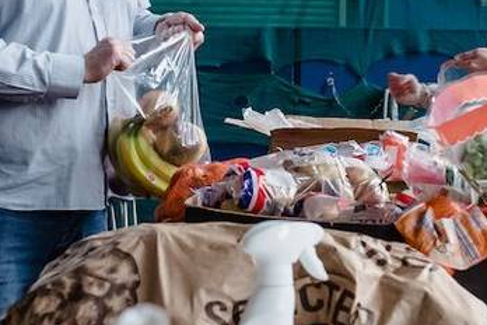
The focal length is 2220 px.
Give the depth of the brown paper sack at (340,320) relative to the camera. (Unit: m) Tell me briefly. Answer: The distance between the lens and the brown paper sack at (340,320) is 2.376m.
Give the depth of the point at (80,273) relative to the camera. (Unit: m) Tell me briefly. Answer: The distance between the lens and the point at (80,273) is 2.395m.
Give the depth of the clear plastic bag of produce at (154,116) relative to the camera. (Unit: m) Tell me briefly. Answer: The distance between the lens and the clear plastic bag of produce at (154,116) is 3.816m.
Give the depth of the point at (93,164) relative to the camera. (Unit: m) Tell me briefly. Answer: The distance between the lens and the point at (93,164) is 3.917m.
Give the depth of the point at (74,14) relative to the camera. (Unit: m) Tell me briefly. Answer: The distance between the lens and the point at (74,14) is 3.878m.
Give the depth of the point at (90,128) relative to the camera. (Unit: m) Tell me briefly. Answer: The distance between the lens and the point at (90,128) is 3.908m.
